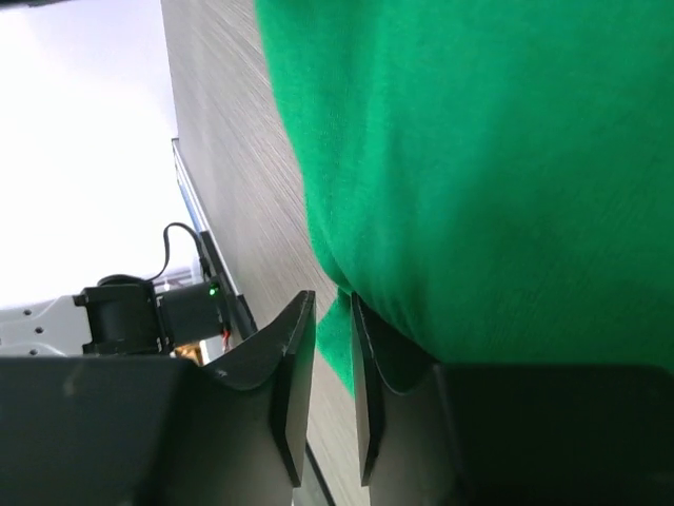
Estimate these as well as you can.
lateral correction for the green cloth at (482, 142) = Right.
